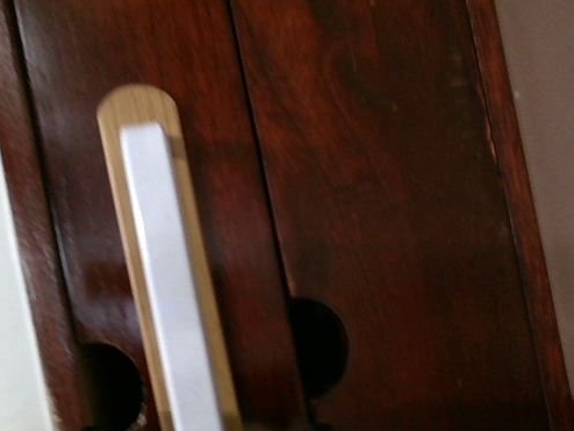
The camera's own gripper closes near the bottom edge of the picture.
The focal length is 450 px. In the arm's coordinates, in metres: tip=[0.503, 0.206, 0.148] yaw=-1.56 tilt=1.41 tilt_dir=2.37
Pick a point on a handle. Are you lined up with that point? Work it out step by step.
Handle: pixel (174, 336)
Where the gripper would land, going straight down: (318, 389)
Gap right in the picture ≈ -0.015 m
Gap up in the picture ≈ 0.038 m
Picture right, in the arm's axes = (cos(yaw), sin(yaw)) = (cos(-1.56), sin(-1.56)) = (0.011, -1.000)
Picture up, in the arm's axes = (-sin(yaw), cos(yaw)) = (1.000, 0.011)
Move = gap right × picture right + gap up × picture up = -0.015 × (0.011, -1.000) + 0.038 × (1.000, 0.011) = (0.038, 0.015) m
Target = tip + move = (0.503, 0.206) + (0.038, 0.015) = (0.541, 0.221) m
Length of the move = √(0.038² + 0.015²) = 0.041 m
Lined up (within 0.02 m)? 0.041 ≥ 0.02, so no
